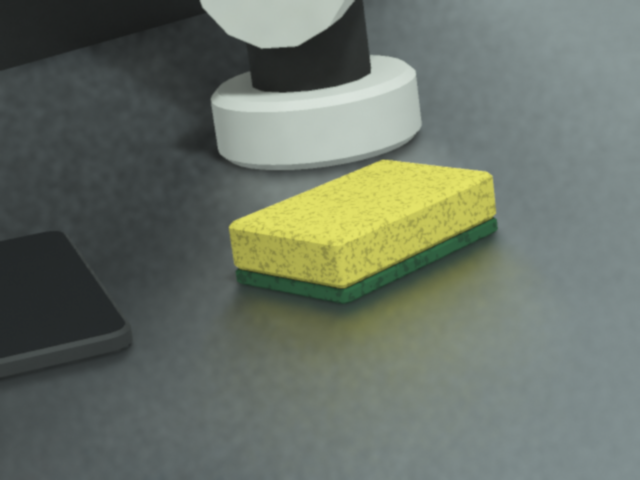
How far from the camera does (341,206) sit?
0.70 metres

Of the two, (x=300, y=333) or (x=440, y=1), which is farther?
(x=440, y=1)

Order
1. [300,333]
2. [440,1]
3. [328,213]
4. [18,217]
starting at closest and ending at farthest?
[300,333] < [328,213] < [18,217] < [440,1]

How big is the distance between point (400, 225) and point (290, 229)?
43 millimetres

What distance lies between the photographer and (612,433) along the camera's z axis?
1.724 feet

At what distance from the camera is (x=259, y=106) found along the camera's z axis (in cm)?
85.9

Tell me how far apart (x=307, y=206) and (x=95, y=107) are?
387mm

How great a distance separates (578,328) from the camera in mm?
611

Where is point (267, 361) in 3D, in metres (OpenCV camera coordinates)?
(-0.019, 0.043, 0.620)

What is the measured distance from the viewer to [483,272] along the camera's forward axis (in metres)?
0.68

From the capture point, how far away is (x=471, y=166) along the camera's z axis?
0.83m

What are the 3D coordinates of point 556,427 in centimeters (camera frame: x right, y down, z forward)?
(7.3, 5.8, 53.5)

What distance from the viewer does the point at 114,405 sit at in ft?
1.96

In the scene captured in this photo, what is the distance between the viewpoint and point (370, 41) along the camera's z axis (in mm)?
1150

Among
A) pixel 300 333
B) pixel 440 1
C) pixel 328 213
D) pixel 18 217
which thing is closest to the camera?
pixel 300 333

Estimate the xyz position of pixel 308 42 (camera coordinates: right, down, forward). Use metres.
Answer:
(-0.006, -0.098, 0.862)

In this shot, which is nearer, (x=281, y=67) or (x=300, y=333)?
(x=300, y=333)

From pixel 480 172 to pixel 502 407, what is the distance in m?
0.19

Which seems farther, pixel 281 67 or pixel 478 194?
pixel 281 67

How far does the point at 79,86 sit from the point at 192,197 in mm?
318

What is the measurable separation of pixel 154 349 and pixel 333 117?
0.24 meters

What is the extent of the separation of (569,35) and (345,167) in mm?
286

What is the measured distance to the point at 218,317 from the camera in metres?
0.67
